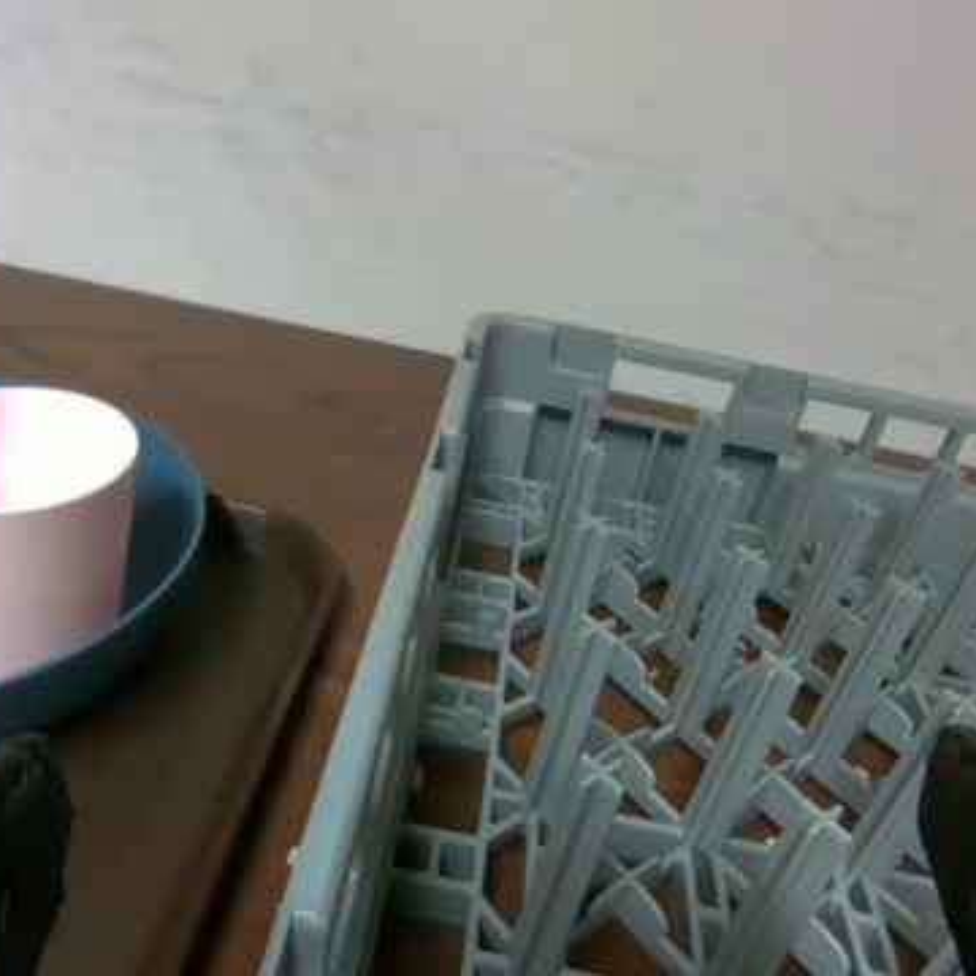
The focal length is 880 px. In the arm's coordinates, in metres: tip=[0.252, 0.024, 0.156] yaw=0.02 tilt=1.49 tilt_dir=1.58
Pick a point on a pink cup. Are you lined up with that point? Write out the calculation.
Pink cup: pixel (4, 462)
Spot straight below the gripper: below the image
Gap right in the image: about -0.154 m
Gap up in the image: about 0.204 m
Image right, in the arm's axes = (cos(yaw), sin(yaw)) = (cos(0.02), sin(0.02)) = (1.000, 0.020)
Image up, in the arm's axes = (-sin(yaw), cos(yaw)) = (-0.020, 1.000)
Move = gap right * image right + gap up * image up = -0.154 * (1.000, 0.020) + 0.204 * (-0.020, 1.000) = (-0.158, 0.201) m
Target = tip + move = (0.252, 0.024) + (-0.158, 0.201) = (0.094, 0.225) m
Distance to move = sqrt((-0.158)^2 + 0.201^2) = 0.256 m
Lined up (within 0.02 m)? 0.256 >= 0.02, so no
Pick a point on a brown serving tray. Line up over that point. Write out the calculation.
Brown serving tray: pixel (166, 744)
Spot straight below the gripper: below the image
Gap right in the image: about -0.082 m
Gap up in the image: about 0.147 m
Image right, in the arm's axes = (cos(yaw), sin(yaw)) = (cos(0.02), sin(0.02)) = (1.000, 0.020)
Image up, in the arm's axes = (-sin(yaw), cos(yaw)) = (-0.020, 1.000)
Move = gap right * image right + gap up * image up = -0.082 * (1.000, 0.020) + 0.147 * (-0.020, 1.000) = (-0.085, 0.145) m
Target = tip + move = (0.252, 0.024) + (-0.085, 0.145) = (0.167, 0.169) m
Distance to move = sqrt((-0.085)^2 + 0.145^2) = 0.168 m
Lined up before moving (within 0.02 m)? 0.168 >= 0.02, so no
